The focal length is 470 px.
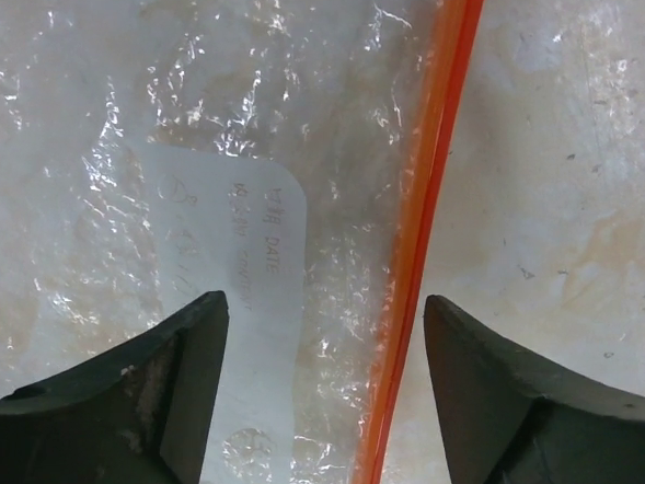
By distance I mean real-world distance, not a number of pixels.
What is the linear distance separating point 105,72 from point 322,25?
0.227ft

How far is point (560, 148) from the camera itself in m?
0.14

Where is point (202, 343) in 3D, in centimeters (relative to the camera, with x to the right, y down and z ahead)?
(-3.1, 2.6, 12.2)

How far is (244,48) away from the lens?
0.458 ft

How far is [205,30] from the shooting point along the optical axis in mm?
139

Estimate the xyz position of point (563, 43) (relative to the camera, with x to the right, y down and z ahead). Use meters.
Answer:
(0.067, -0.055, 0.130)

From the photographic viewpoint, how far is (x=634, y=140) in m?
0.14

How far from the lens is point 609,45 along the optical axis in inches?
5.10

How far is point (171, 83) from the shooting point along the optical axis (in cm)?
14.6

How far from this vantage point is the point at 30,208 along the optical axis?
16.9 cm

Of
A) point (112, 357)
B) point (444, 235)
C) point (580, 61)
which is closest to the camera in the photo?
point (112, 357)

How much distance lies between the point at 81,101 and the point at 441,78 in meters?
0.11

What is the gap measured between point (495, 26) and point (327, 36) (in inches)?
1.83

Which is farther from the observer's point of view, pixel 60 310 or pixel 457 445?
pixel 60 310

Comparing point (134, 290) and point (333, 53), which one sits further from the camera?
point (134, 290)

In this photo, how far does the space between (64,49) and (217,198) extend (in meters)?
0.07

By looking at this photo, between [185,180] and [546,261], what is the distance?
0.12 meters

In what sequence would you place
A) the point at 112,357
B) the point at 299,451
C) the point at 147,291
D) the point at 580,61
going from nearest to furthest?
the point at 112,357, the point at 580,61, the point at 147,291, the point at 299,451

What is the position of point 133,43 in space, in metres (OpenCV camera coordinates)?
(-0.057, -0.060, 0.142)

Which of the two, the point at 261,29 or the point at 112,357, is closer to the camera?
the point at 112,357

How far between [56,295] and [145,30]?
108 millimetres

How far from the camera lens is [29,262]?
0.587 ft

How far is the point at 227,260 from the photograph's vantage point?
169 millimetres
